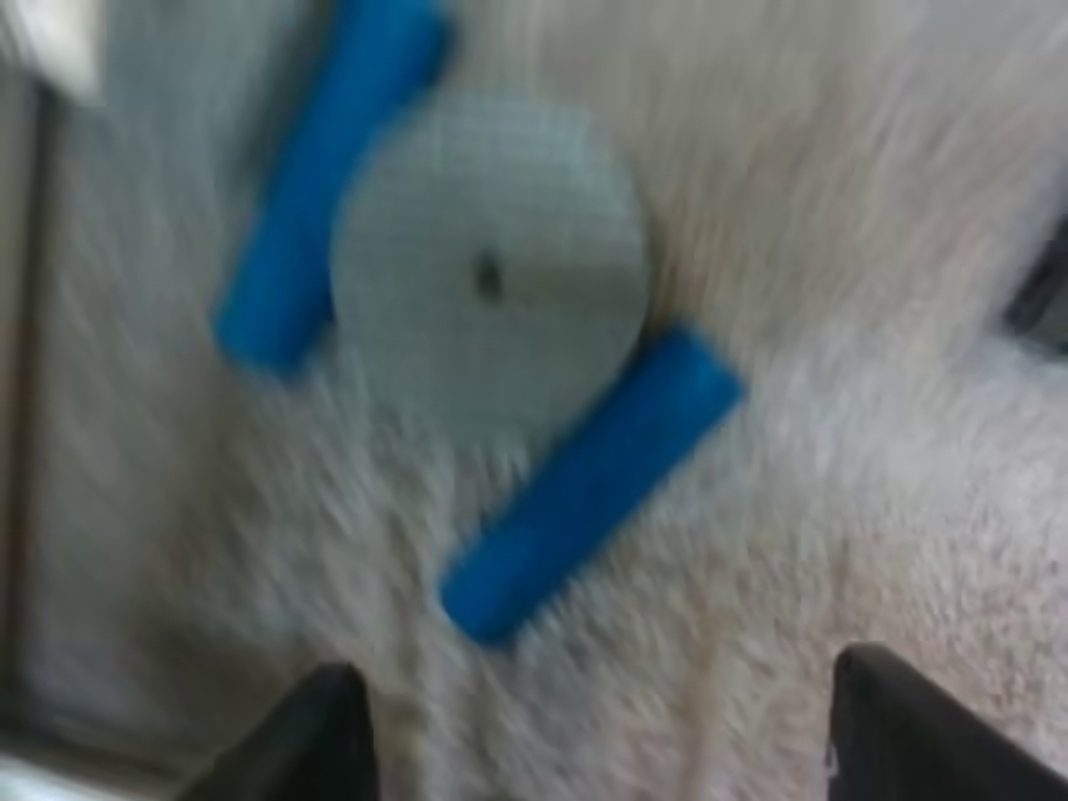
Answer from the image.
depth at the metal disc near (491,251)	15.2 cm
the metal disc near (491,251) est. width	4.8 cm
